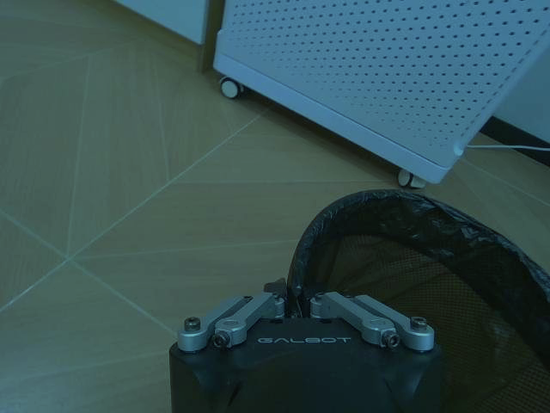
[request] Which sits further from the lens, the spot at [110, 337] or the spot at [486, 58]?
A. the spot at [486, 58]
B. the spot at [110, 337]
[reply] A.
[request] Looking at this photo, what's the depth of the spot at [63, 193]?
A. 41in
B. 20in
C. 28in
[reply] B.
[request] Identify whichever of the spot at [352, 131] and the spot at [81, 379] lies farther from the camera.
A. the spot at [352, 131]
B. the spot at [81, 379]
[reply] A.
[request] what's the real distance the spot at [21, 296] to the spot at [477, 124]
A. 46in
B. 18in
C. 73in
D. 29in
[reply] D.
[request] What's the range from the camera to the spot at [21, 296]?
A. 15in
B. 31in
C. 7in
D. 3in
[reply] A.
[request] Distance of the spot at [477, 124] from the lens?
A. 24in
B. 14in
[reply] A.
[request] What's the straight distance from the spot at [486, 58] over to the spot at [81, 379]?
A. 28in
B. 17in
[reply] A.
